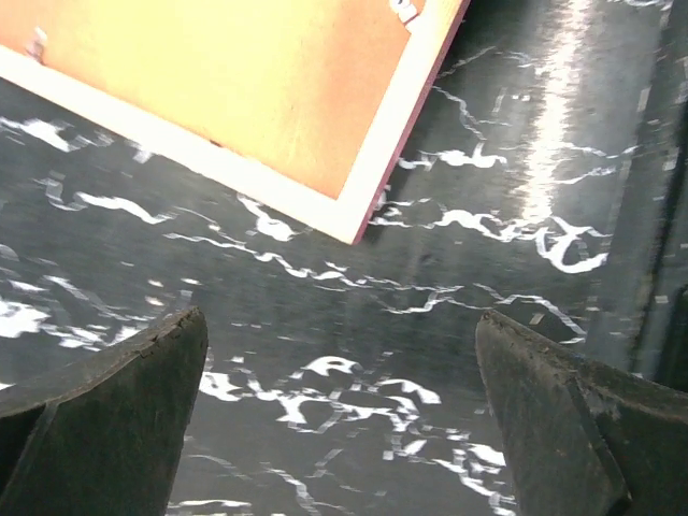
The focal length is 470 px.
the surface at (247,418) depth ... 29.2 centimetres
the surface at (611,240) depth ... 25.0 centimetres
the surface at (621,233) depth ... 25.0 centimetres
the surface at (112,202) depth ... 29.3 centimetres
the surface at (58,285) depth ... 30.5 centimetres
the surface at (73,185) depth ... 29.7 centimetres
